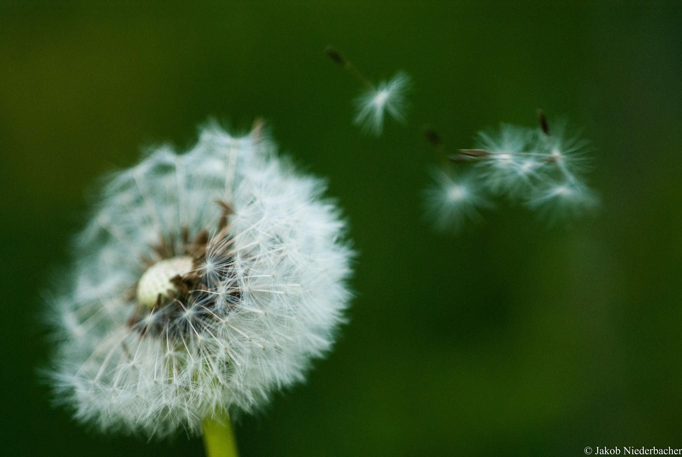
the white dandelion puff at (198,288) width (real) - 4 cm
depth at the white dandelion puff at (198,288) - 9 cm
